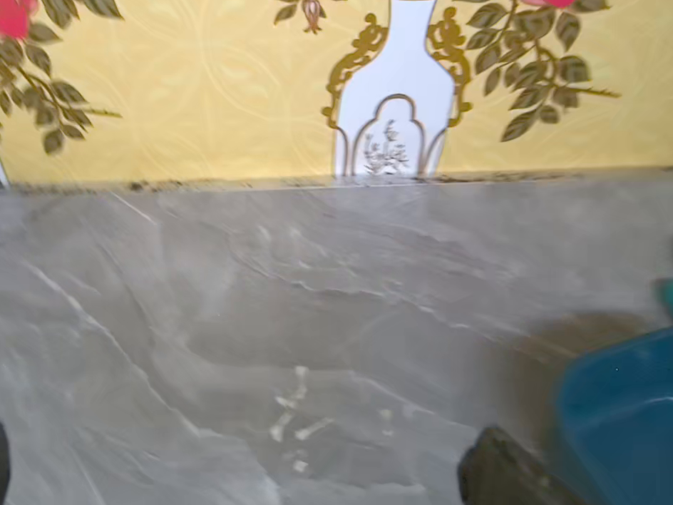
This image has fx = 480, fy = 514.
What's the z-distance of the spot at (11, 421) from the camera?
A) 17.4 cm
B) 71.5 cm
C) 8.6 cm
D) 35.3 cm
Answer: D
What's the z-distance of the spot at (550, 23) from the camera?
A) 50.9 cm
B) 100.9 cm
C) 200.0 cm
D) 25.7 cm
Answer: A
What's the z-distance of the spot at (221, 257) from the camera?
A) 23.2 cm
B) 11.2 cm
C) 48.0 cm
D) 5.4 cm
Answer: C
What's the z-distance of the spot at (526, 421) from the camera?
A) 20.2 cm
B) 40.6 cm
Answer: B
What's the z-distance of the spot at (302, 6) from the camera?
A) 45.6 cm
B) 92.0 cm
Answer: A
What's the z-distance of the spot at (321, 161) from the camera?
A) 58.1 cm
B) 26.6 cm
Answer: A
